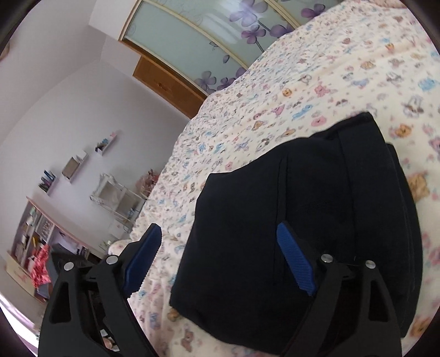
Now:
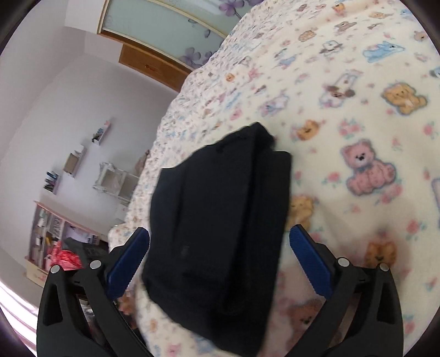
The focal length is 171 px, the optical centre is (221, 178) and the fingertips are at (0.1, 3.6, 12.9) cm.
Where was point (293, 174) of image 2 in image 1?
[401, 161]
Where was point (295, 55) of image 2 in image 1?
[367, 79]
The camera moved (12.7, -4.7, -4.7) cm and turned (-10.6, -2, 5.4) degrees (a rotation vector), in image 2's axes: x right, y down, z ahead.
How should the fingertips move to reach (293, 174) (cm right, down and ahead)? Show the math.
In image 1: (401, 161)
Lens distortion: too large to triangulate
Depth ≈ 12.0 cm
Right of the camera ≈ 5.4 cm
Down from the camera ≈ -0.3 cm
Offset = (right, down, depth) - fingertips = (5.4, -0.3, 12.0) - (0.1, 3.6, 12.9) = (5.3, -3.9, -0.9) cm
Between the fingers? no
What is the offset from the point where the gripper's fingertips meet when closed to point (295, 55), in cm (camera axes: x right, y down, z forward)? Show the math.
In image 1: (367, 79)
Lens distortion: too large to triangulate
Depth ≈ 17.1 cm
Right of the camera ≈ 10.2 cm
Down from the camera ≈ -16.9 cm
Offset = (right, down, depth) - fingertips = (10.2, -16.9, 17.1) - (0.1, 3.6, 12.9) = (10.1, -20.5, 4.2) cm
Between the fingers? no
